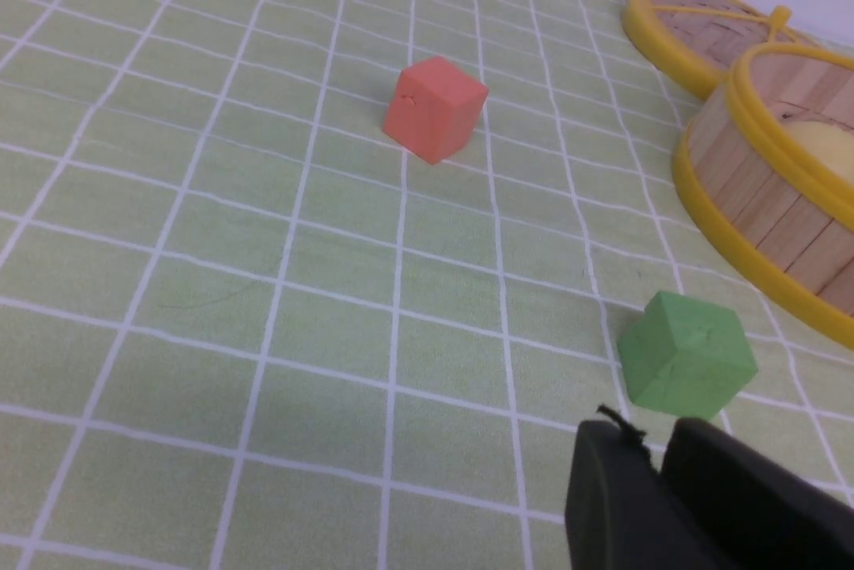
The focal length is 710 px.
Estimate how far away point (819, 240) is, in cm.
35.1
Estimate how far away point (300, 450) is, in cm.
23.4
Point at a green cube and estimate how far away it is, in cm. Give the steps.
Pixel: (686, 354)
Edges: (671, 414), (702, 301)
Span in pixels = √((702 − 671)² + (414 − 301)²) = 117 px
Physical span ≈ 4.8 cm
Distance = focal length × physical span / span in pixels = 710 × 4.8 / 117 = 29.1 cm
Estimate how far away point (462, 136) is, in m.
0.383
